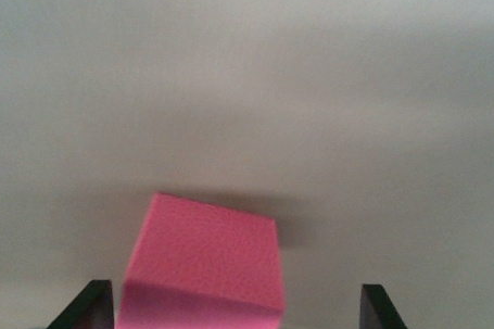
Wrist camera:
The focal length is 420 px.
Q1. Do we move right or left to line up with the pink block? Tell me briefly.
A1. The pink block is positioned to the gripper's left.

